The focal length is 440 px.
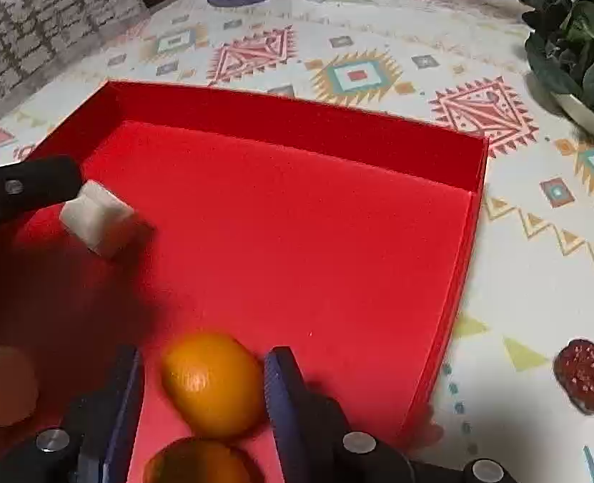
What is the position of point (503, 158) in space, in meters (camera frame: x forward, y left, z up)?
(0.230, -0.121, 0.046)

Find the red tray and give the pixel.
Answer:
[465,244]

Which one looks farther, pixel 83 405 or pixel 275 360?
pixel 275 360

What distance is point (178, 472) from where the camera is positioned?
0.112 meters

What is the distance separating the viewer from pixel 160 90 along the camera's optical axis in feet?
0.815

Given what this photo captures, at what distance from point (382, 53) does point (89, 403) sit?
31.2cm

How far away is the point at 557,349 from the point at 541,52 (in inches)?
7.84

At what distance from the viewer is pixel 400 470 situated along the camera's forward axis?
0.238ft

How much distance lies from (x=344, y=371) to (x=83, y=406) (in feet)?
0.330

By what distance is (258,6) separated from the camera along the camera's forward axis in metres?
0.402

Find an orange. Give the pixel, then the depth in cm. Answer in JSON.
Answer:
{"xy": [213, 383], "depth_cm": 12.9}

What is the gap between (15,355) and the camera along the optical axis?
14.4 centimetres

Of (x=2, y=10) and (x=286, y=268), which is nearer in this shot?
(x=286, y=268)

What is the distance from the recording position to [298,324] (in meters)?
0.175

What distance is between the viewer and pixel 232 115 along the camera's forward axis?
0.792ft

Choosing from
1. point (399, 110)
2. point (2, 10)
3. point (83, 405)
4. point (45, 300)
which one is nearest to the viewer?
point (83, 405)

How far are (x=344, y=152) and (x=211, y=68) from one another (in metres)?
0.160

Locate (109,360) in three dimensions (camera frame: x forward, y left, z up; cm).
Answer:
(16.8, 7.8, -5.1)

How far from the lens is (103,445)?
0.074 meters
